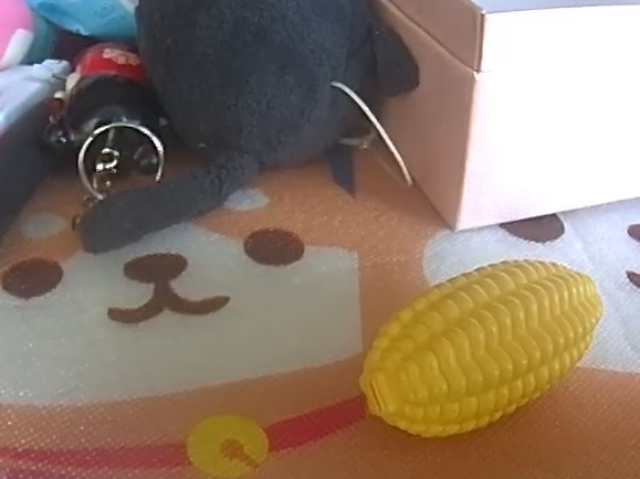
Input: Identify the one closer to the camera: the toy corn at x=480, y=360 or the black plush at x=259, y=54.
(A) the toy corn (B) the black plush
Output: (A)
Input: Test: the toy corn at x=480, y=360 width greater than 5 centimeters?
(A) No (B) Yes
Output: (A)
